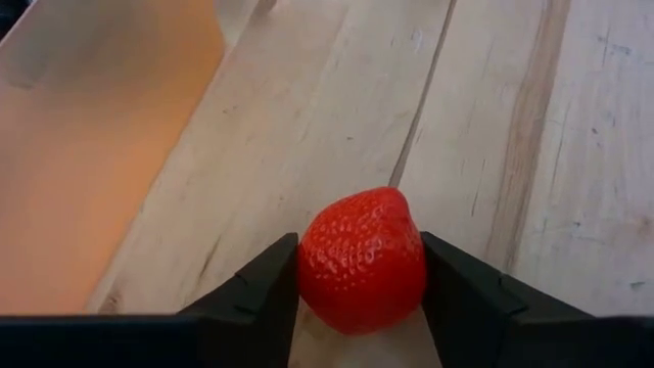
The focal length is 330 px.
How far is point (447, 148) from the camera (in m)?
0.121
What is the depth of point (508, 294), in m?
0.065
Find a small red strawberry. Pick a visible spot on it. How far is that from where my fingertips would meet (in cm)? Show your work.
Where the fingertips would meet: at (360, 245), depth ≈ 11.0 cm
Small red strawberry: at (362, 271), depth ≈ 7.8 cm
Ahead = object depth − fingertip depth = 7.8 − 11.0 = -3.2 cm
Right of the fingertips ≈ -0.2 cm
Down from the fingertips ≈ 0.1 cm
Total distance = √(ahead² + right² + down²) = √((-3.2)² + (-0.2)² + 0.1²) = 3.2 cm
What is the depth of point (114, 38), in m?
0.092
